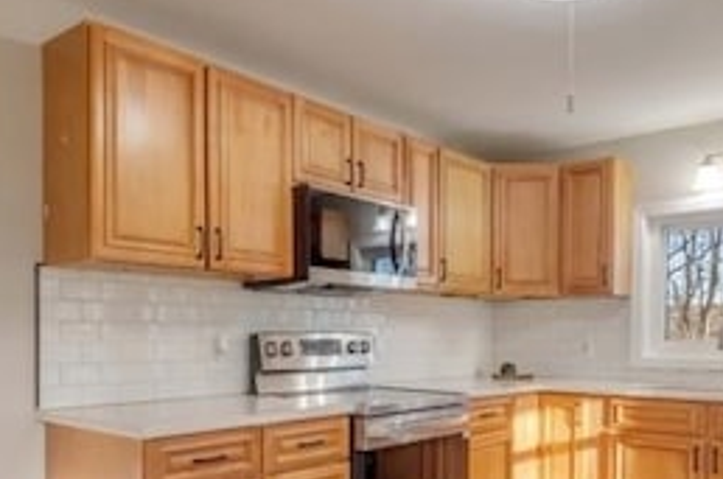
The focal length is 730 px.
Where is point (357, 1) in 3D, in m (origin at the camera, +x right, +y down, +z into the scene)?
(-0.03, -0.86, 2.90)

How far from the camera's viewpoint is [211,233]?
2811 millimetres

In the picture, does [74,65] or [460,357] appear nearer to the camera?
[74,65]

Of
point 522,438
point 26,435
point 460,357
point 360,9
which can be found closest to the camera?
point 26,435

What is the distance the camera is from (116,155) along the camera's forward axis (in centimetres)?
254

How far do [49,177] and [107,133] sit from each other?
0.33m

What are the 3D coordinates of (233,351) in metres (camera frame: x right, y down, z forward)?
(-0.59, 0.53, 3.29)

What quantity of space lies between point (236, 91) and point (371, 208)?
2.79 feet

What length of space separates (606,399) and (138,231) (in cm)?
260

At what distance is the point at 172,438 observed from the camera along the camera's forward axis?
219 centimetres

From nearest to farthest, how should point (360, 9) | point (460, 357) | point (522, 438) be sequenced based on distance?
point (360, 9)
point (522, 438)
point (460, 357)

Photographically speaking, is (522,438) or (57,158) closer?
(57,158)

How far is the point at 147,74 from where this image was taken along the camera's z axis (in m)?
2.68

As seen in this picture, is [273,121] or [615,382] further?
[615,382]

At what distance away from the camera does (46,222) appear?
104 inches

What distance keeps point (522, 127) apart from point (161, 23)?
2.32 metres

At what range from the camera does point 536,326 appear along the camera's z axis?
4910mm

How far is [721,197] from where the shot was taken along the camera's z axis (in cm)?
426

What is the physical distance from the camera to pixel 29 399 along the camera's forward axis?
8.29 ft

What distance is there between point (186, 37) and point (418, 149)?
133cm

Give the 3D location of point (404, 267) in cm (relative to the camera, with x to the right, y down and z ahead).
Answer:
(20, 16, 364)

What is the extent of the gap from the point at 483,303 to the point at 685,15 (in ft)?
8.02

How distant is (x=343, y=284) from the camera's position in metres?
3.30
